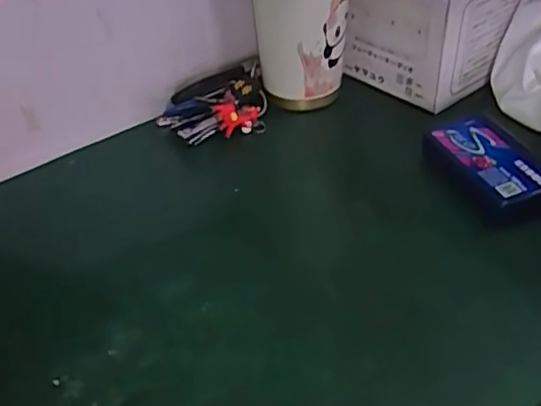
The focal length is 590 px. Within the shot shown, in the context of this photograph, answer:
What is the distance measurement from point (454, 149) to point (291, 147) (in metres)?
0.13

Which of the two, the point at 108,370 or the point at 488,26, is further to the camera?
the point at 488,26

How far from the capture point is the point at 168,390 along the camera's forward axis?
0.30m

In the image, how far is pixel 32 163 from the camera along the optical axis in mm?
445

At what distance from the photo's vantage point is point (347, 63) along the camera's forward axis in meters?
0.52

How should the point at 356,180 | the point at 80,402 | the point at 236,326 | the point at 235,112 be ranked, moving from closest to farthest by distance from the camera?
1. the point at 80,402
2. the point at 236,326
3. the point at 235,112
4. the point at 356,180

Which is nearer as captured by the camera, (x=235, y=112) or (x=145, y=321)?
(x=145, y=321)

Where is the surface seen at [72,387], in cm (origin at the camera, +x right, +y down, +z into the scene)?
(-10.2, 9.5, 30.1)

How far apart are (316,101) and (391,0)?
0.358 feet

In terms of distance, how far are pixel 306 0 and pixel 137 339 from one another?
0.27 metres

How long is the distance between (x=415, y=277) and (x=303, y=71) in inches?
7.78

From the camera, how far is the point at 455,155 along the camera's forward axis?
0.41 meters

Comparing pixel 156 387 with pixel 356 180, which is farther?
pixel 356 180

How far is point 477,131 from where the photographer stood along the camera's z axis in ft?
1.39

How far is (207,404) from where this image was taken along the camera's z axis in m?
0.30

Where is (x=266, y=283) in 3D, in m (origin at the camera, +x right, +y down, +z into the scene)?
(-0.002, 0.046, 0.341)

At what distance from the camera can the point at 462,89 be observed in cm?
49.3

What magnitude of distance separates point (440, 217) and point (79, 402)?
0.790 feet

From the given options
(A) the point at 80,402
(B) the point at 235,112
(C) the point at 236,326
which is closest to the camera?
(A) the point at 80,402

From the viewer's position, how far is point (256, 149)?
18.94 inches

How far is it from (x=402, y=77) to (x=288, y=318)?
0.25 metres

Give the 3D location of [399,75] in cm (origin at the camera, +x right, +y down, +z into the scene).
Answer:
(10.5, -10.5, 49.2)

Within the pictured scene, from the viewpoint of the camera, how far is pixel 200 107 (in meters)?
0.47
